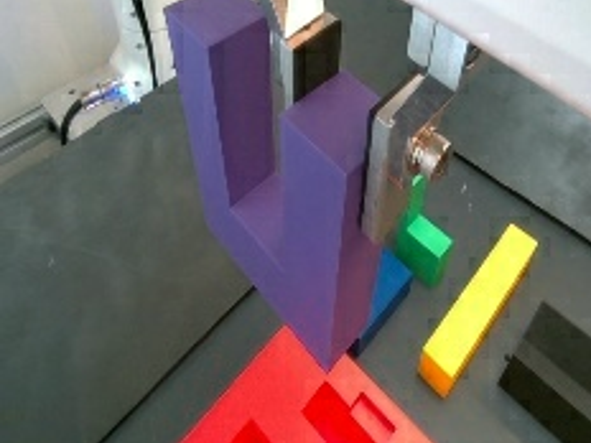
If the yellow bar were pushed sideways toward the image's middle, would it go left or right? Left.
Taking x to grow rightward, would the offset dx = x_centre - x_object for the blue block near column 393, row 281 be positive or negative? Negative.
